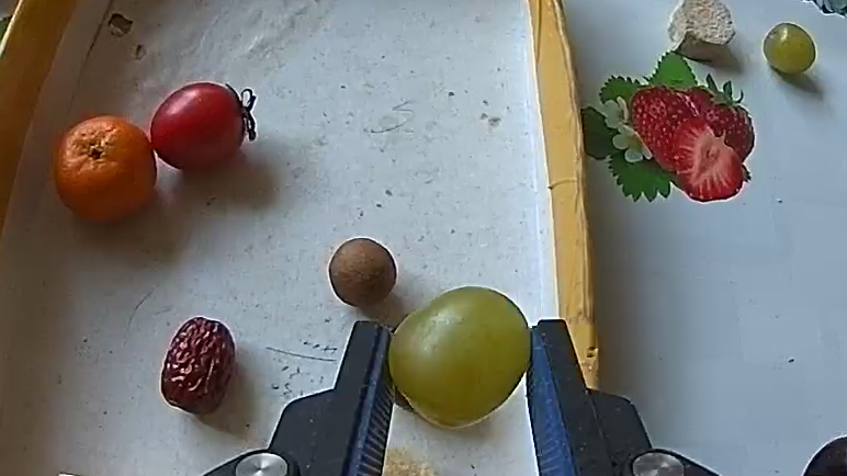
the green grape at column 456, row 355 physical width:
2.5 cm
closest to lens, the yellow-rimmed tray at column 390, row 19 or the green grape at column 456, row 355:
the green grape
